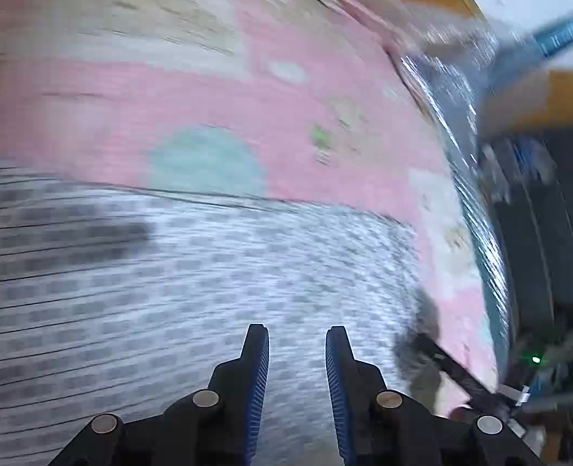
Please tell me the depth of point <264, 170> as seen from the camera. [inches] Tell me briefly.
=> About 11 inches.
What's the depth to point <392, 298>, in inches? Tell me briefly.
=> 13 inches, roughly.
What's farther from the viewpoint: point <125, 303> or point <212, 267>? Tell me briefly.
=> Farther: point <212, 267>
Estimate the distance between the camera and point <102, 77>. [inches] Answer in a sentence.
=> Point <102, 77> sits about 8 inches away.
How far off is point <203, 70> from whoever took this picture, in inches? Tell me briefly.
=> Approximately 10 inches.
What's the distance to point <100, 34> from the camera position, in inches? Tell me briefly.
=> 8 inches.
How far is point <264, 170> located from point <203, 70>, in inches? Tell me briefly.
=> ~4 inches
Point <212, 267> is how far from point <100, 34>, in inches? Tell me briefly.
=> Best guess: 8 inches.
